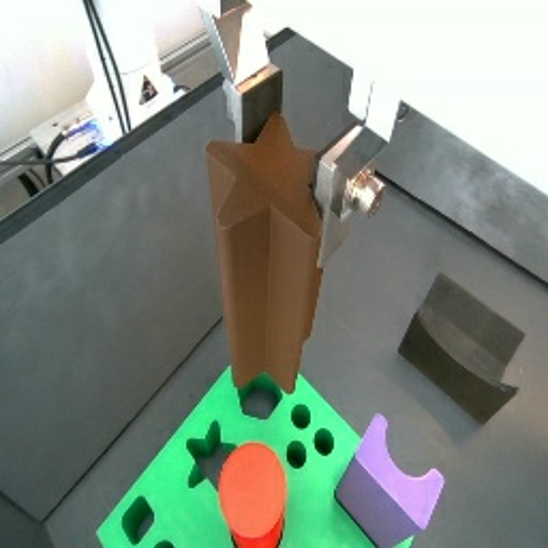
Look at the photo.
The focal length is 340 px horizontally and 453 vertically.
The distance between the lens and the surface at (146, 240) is 42 cm.
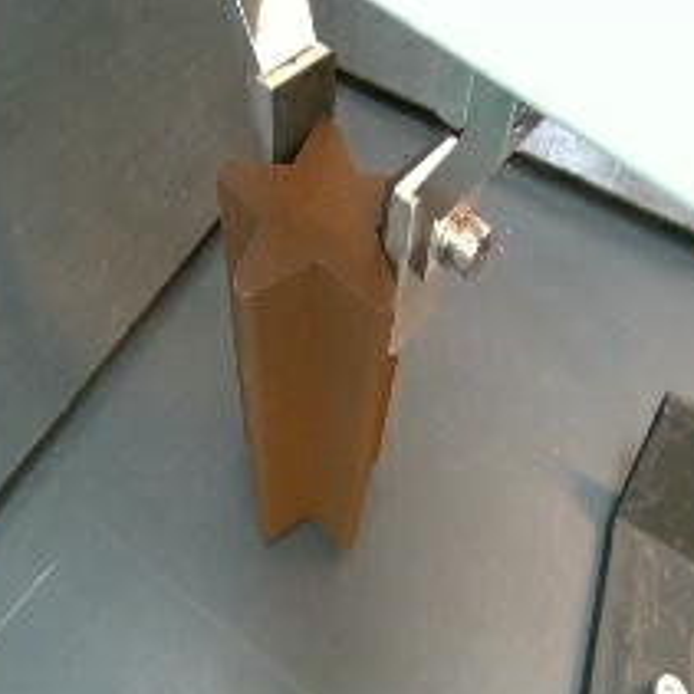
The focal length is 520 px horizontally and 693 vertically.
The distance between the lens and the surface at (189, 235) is 25 cm.
